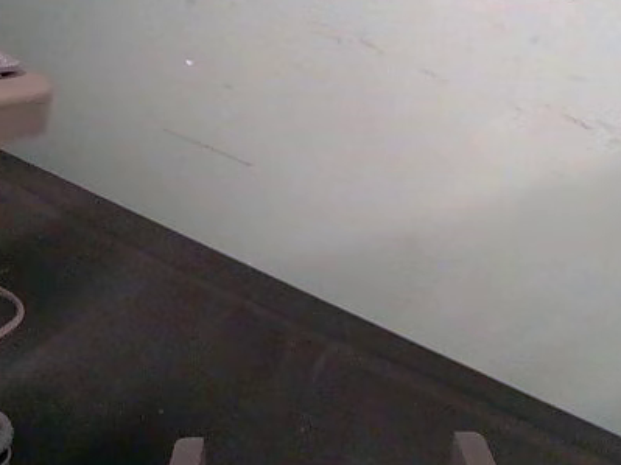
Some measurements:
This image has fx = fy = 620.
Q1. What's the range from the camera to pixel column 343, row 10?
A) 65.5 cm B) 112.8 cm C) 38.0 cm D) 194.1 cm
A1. A

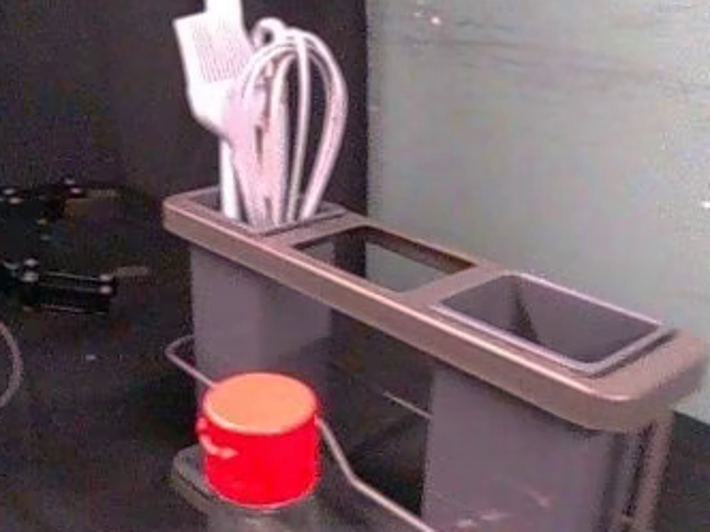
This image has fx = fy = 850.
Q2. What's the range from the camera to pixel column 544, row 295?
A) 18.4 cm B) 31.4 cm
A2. B

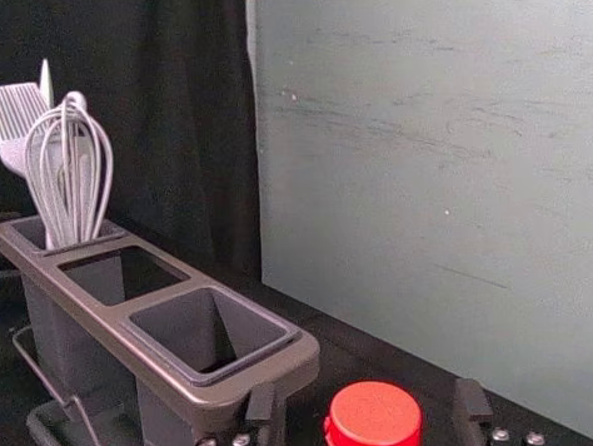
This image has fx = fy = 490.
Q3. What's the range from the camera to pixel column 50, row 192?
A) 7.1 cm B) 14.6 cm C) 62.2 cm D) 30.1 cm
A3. D

